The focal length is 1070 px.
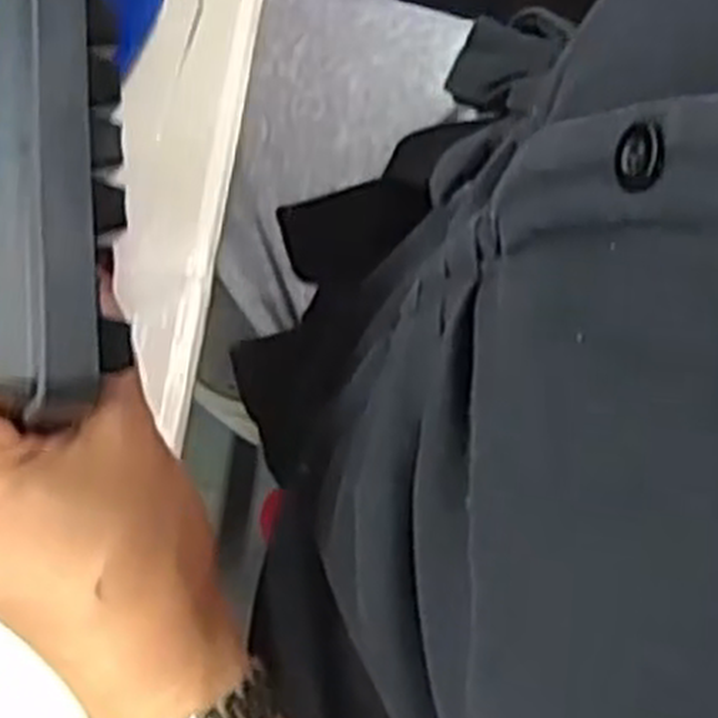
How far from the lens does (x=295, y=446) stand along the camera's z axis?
430mm

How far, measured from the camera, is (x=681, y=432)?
0.182 metres

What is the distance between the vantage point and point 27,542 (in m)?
0.277

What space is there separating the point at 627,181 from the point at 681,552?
0.215 feet

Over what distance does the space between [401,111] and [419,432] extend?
23.4 cm

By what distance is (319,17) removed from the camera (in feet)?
1.606

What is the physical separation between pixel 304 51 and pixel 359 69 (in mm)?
27

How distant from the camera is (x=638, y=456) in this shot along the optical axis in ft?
0.622

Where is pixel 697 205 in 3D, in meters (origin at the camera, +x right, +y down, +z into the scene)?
(0.055, -0.026, 0.182)

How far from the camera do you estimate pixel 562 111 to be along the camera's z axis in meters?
0.233

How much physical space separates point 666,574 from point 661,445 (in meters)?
0.020

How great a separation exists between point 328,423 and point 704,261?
0.211 m

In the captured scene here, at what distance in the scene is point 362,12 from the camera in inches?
19.69

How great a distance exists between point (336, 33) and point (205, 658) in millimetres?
304

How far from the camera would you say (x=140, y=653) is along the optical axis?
286 millimetres

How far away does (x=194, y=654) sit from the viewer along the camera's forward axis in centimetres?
29.2

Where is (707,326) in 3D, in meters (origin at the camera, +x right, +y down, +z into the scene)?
(0.055, -0.006, 0.179)

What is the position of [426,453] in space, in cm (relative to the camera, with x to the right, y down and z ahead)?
(1.6, 2.3, 28.1)
